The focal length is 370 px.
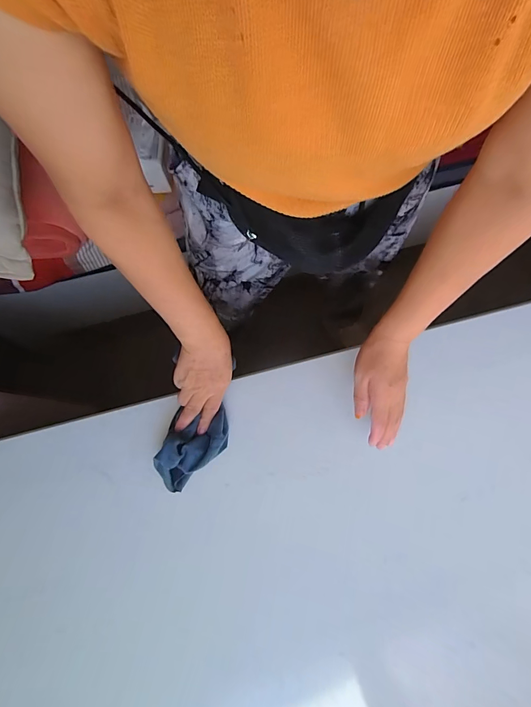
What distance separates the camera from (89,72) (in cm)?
21.2

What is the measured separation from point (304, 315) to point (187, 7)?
1004 millimetres

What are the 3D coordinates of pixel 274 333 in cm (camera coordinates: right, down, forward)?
(2.9, -6.2, 114.1)

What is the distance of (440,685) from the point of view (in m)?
0.570

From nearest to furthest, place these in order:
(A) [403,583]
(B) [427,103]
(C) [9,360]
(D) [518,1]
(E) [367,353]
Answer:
1. (D) [518,1]
2. (B) [427,103]
3. (E) [367,353]
4. (A) [403,583]
5. (C) [9,360]

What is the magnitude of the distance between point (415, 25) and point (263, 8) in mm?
74

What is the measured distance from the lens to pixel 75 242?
802 mm

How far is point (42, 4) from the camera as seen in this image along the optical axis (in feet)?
0.503

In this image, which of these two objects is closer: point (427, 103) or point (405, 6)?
point (405, 6)

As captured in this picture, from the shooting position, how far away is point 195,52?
181 mm

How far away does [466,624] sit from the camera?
1.989ft

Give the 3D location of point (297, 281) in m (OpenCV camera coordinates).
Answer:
(0.098, -0.220, 1.138)

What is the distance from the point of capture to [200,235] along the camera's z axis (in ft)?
1.924

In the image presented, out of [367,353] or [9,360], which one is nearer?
[367,353]

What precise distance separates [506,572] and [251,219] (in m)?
0.700

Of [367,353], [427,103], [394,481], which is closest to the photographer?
[427,103]

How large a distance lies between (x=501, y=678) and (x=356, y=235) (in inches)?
26.61

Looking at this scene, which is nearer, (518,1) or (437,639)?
(518,1)

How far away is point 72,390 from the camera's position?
1.066 meters

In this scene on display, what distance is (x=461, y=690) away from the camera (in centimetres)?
56.4

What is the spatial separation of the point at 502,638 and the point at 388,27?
0.782m

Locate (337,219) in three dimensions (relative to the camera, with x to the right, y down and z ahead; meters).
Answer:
(0.084, -0.156, 0.434)

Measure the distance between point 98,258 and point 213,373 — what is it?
0.553m
